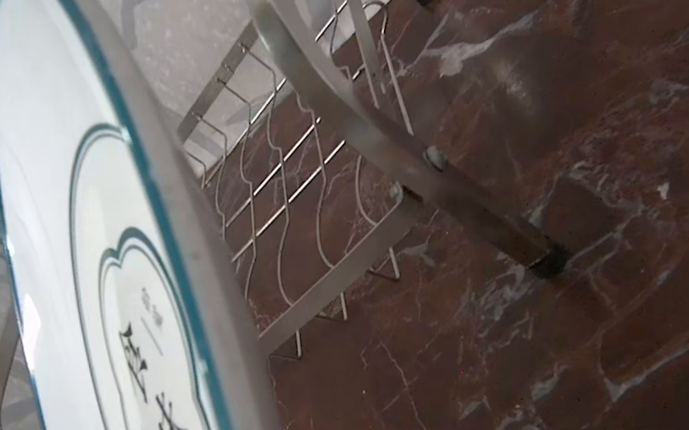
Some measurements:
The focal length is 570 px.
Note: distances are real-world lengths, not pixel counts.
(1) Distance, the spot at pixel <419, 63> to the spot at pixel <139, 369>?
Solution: Close to 29.7 centimetres.
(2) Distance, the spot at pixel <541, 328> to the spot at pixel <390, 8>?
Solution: Close to 28.5 centimetres.
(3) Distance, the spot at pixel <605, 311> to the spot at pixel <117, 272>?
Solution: Close to 18.3 centimetres.
